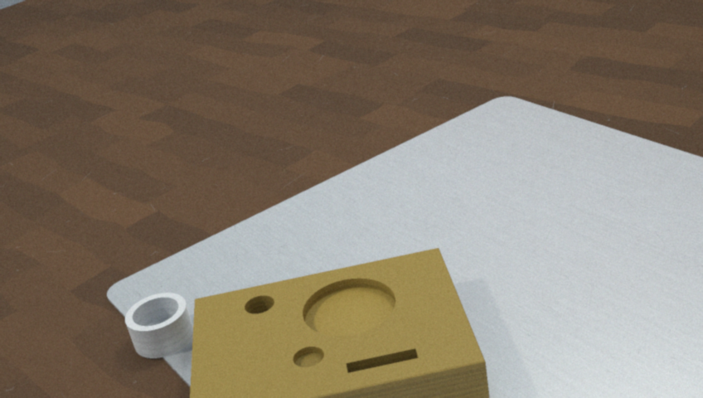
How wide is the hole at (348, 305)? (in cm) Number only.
4.3
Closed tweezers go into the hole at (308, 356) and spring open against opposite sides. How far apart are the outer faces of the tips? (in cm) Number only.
1.3
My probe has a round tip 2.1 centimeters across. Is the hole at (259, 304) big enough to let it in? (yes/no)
no
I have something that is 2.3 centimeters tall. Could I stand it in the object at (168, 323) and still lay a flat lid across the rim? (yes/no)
no
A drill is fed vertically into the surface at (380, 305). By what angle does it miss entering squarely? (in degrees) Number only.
0
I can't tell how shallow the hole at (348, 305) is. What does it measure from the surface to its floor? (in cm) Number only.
0.6
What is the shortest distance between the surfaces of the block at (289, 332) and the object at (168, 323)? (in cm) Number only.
0.7
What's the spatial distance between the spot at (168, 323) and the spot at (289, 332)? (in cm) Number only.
6.9
